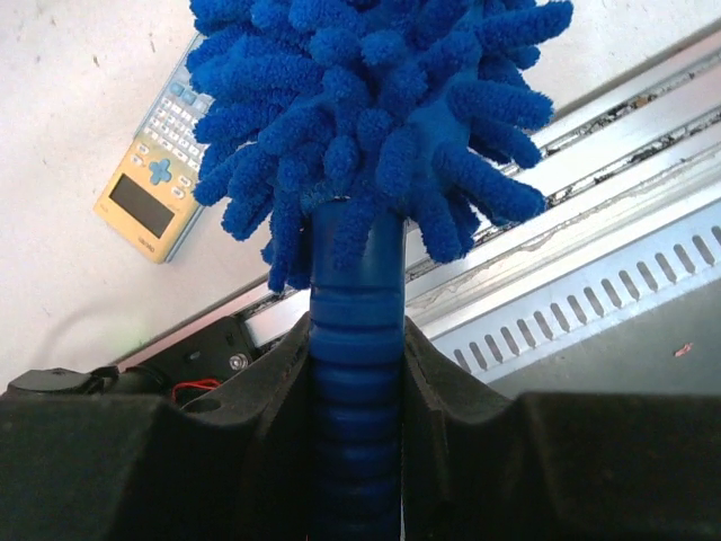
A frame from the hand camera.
the spot at pixel (347, 142) or the spot at pixel (128, 470) in front = spot at pixel (128, 470)
range to the spot at pixel (566, 317) (centimeters) = 27.0
estimated depth of the spot at pixel (569, 38) (centimeters) = 27.8
lens-to-spot at pixel (522, 345) distance (centimeters) = 27.6
the spot at pixel (119, 141) observed depth (centimeters) = 36.1
the spot at pixel (217, 340) depth (centimeters) = 32.0
